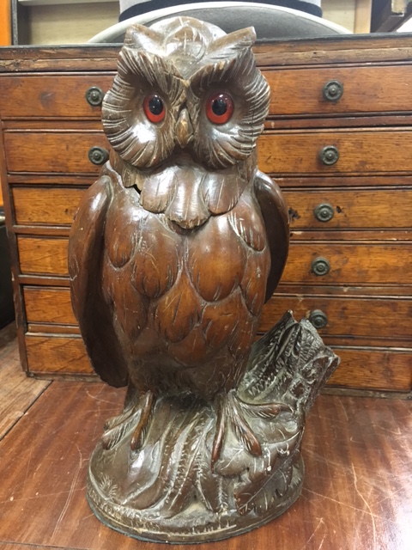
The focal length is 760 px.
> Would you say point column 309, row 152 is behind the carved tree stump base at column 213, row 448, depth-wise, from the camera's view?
yep
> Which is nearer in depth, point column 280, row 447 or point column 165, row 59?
point column 165, row 59
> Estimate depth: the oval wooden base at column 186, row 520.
about 0.614 meters
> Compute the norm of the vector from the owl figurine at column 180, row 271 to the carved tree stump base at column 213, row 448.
about 0.157 meters
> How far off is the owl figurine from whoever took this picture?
about 0.578 meters
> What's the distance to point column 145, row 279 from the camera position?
about 0.579 meters
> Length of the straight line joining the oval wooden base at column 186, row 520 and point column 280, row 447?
about 0.098 meters
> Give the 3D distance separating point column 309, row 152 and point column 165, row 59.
about 0.293 meters
